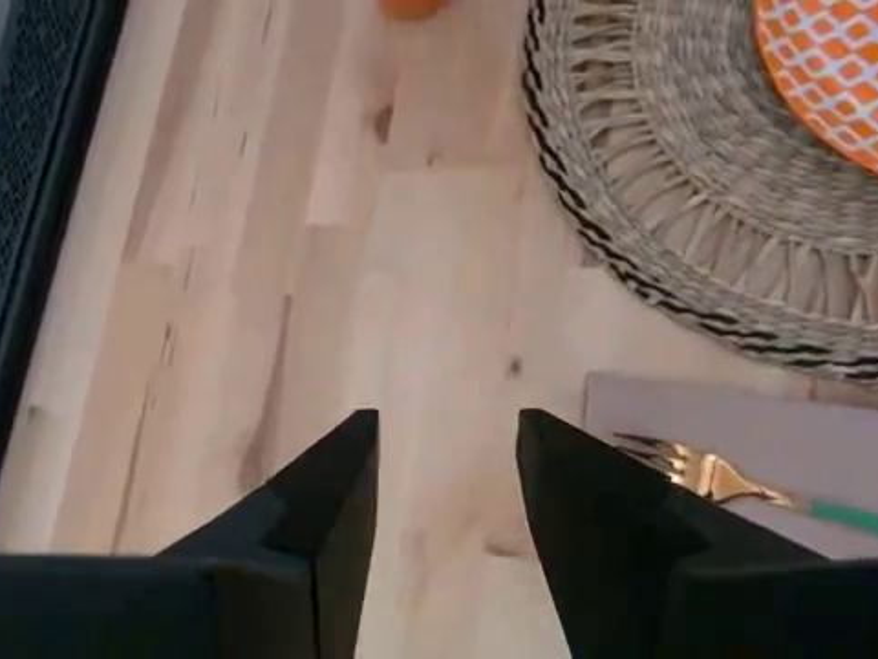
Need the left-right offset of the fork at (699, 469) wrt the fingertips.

136 millimetres to the right

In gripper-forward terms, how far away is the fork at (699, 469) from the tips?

150 millimetres

